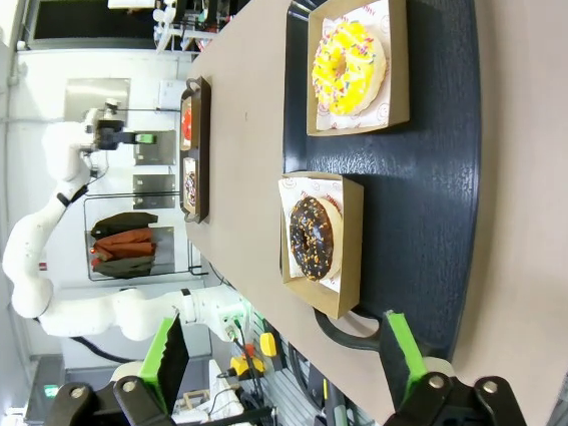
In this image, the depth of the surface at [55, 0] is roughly 3333 millimeters.
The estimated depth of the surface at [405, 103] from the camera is 289 millimeters.
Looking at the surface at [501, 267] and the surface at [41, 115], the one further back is the surface at [41, 115].
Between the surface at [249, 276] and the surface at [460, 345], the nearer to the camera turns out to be the surface at [460, 345].
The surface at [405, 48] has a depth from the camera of 285 millimeters.
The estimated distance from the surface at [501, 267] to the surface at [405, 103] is 154 millimeters.
